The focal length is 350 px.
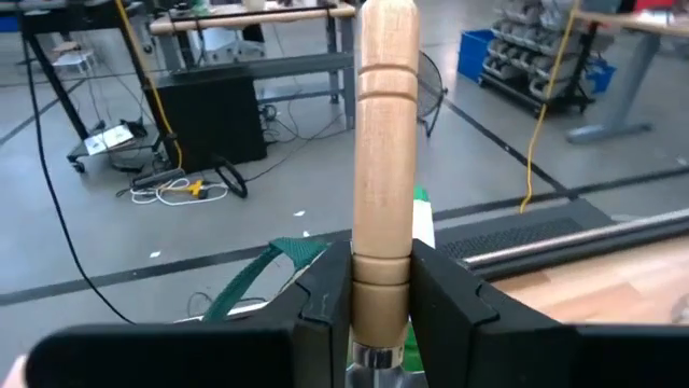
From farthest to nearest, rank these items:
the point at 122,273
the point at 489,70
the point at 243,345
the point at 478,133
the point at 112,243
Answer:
1. the point at 489,70
2. the point at 478,133
3. the point at 112,243
4. the point at 122,273
5. the point at 243,345

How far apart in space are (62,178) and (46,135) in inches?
35.49

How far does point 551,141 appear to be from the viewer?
8.105 ft

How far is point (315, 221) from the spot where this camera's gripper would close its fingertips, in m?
1.731

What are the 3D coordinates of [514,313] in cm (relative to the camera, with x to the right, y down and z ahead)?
(2.9, 2.0, 6.1)

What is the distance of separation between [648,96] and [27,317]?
4.503 meters

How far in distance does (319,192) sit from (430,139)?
1019 millimetres

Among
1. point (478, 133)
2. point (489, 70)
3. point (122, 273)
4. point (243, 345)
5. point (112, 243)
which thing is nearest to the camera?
point (243, 345)

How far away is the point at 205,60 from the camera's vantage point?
2.734 meters

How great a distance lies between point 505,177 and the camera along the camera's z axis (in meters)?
2.121

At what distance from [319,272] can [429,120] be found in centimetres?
280.1

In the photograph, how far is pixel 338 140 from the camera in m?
2.584

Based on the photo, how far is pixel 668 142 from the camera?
2380 millimetres

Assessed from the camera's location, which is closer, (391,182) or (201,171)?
(391,182)

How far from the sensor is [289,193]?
6.738ft

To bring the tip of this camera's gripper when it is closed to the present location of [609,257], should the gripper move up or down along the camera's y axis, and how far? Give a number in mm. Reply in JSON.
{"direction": "down", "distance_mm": 52}

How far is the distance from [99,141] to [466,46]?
3379mm

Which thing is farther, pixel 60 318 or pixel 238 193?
pixel 238 193

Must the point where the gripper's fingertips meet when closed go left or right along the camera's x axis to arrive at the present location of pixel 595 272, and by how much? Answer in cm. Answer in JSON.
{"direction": "right", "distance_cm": 27.2}

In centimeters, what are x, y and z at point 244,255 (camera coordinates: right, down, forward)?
(-48.3, 27.7, 164.2)

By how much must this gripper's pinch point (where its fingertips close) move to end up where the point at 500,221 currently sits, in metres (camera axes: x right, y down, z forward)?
(0.307, 0.031, 0.612)

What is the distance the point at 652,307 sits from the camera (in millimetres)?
350

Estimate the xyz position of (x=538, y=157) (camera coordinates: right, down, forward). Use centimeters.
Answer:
(126.9, -26.1, 229.7)

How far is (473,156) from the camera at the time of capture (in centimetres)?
234.3

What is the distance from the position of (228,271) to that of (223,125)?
1024 mm

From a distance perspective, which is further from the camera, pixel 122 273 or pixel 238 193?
pixel 238 193

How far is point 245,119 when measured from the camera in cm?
222.6
